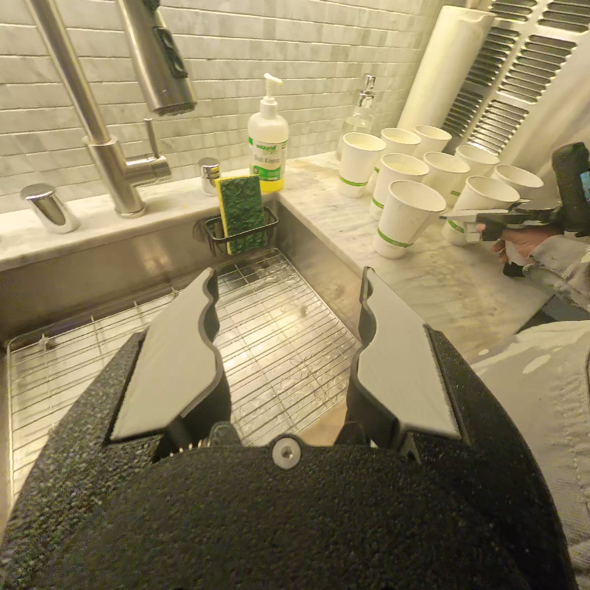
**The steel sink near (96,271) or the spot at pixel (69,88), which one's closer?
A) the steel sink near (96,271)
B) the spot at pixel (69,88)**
B) the spot at pixel (69,88)

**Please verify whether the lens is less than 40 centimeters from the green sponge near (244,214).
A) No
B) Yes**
A) No

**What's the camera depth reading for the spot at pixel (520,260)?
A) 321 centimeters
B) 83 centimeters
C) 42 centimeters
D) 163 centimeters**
C) 42 centimeters

